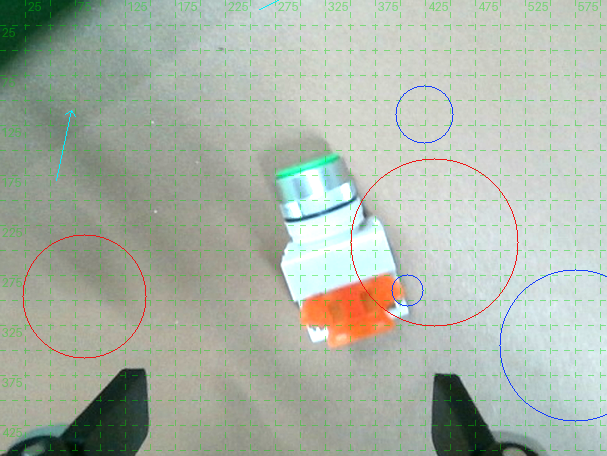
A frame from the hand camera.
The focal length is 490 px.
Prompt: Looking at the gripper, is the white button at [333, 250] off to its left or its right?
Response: Right.

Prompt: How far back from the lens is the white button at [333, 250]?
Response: 16.1 cm.

